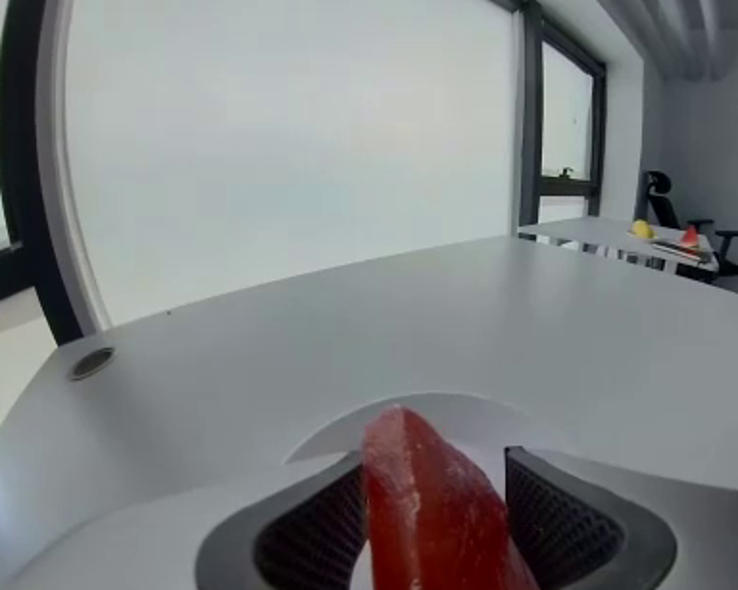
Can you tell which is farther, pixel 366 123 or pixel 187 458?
pixel 366 123

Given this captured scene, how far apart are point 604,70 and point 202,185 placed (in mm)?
2227

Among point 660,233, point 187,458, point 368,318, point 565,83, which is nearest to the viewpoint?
point 187,458

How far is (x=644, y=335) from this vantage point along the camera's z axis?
0.214 metres

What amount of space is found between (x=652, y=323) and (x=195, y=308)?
61.2 cm

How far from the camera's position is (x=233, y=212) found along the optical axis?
2.427 feet

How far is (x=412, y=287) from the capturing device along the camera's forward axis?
0.405 metres

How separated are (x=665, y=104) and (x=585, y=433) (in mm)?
3089

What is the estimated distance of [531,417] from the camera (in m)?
0.133

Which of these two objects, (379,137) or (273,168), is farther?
(379,137)

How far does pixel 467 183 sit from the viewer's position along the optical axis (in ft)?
3.546

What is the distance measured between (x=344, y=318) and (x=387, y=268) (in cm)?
18.7

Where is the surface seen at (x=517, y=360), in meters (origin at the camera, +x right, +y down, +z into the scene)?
(0.126, 0.057, 0.221)

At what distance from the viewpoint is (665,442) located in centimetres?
10.9

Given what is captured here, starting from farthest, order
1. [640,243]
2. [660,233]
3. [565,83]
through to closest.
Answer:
[565,83], [660,233], [640,243]

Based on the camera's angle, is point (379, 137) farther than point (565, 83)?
No

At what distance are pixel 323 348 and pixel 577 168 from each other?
190.5 centimetres

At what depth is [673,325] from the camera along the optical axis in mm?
215

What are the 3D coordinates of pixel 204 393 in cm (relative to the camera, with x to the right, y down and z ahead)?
(-14.4, 8.1, 23.8)

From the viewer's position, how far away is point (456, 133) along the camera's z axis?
0.982 metres

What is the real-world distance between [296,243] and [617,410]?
82.6cm

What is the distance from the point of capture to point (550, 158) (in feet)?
4.070

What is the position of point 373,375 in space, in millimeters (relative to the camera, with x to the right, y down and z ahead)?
(3, 66, 235)
